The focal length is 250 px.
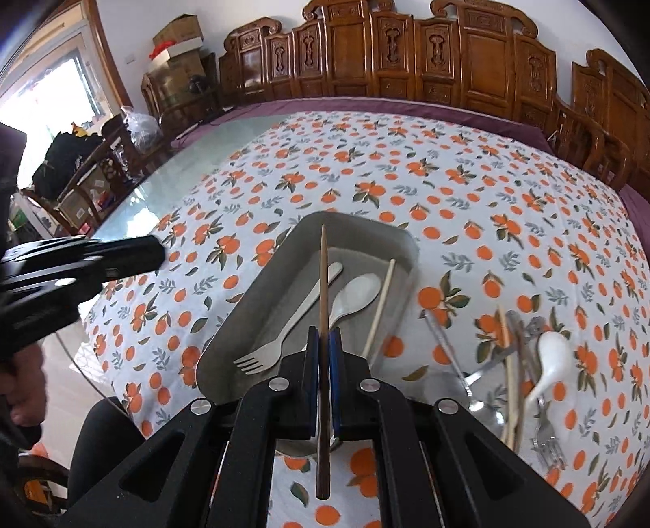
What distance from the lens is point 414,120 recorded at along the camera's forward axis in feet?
1.675

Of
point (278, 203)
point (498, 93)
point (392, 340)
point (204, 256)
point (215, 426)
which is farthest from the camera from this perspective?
point (498, 93)

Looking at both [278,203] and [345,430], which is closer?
[345,430]

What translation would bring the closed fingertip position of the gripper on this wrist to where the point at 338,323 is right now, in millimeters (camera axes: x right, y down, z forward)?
(13, 10, 105)

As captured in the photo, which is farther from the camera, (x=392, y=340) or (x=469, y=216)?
(x=469, y=216)

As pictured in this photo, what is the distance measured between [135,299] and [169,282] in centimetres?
7.7

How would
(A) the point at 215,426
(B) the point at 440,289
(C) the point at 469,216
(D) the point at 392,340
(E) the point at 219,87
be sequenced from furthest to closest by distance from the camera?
1. (E) the point at 219,87
2. (C) the point at 469,216
3. (B) the point at 440,289
4. (D) the point at 392,340
5. (A) the point at 215,426

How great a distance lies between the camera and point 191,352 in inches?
9.62

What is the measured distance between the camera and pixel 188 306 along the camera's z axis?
285 mm

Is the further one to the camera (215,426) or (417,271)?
(417,271)

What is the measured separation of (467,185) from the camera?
332 mm

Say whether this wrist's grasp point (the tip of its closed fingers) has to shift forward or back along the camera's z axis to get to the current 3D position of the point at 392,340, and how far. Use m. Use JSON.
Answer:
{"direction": "forward", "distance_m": 0.089}

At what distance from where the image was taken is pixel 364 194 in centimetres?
35.0

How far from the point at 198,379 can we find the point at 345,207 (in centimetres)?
27.7

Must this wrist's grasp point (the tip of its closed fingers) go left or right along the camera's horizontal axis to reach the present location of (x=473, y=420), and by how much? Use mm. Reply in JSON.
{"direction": "right", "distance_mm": 45}

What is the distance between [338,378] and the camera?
8.5 centimetres

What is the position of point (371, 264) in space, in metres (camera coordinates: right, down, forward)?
(0.052, -0.010, 0.269)

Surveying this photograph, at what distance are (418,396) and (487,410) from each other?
0.223 feet

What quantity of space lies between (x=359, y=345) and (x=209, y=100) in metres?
1.996

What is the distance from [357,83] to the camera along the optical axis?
3.380 ft

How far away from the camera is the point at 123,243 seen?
4.37 inches

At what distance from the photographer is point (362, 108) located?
92.3 centimetres

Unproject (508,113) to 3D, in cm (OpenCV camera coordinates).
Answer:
(84.4, -73.5, 72.7)

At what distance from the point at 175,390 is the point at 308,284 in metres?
0.194

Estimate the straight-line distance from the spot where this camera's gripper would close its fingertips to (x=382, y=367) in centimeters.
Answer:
10.2

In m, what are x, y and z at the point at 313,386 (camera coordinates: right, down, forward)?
(-0.003, 0.040, 0.082)

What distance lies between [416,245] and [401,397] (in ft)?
0.539
